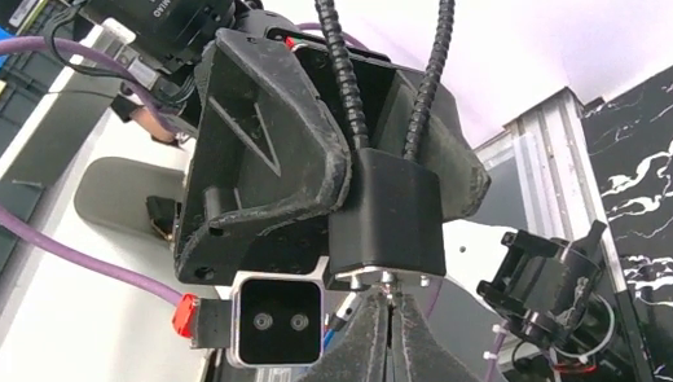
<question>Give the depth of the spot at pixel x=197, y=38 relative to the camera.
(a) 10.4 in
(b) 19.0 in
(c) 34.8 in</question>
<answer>a</answer>
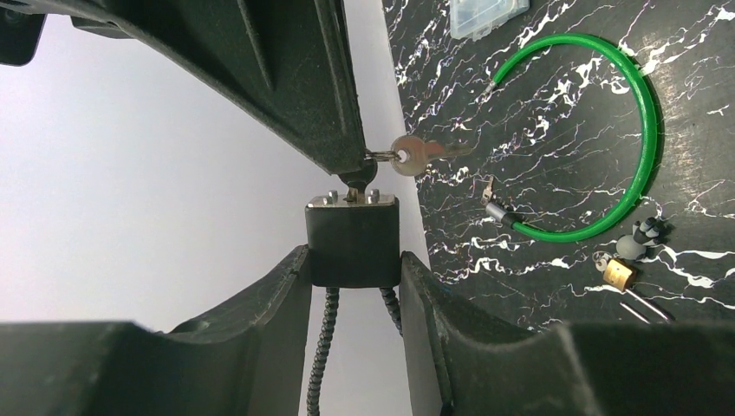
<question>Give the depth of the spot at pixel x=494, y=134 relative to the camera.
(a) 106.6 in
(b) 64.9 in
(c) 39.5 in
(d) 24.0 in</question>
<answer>d</answer>
